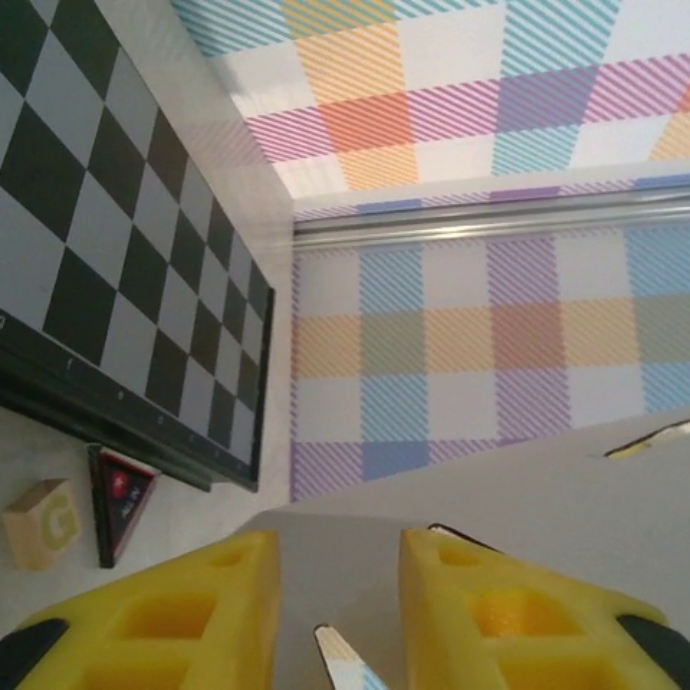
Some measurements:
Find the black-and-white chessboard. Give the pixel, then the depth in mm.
(72, 246), 238 mm
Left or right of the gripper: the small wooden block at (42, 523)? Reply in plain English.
The small wooden block at (42, 523) lies to the gripper's left.
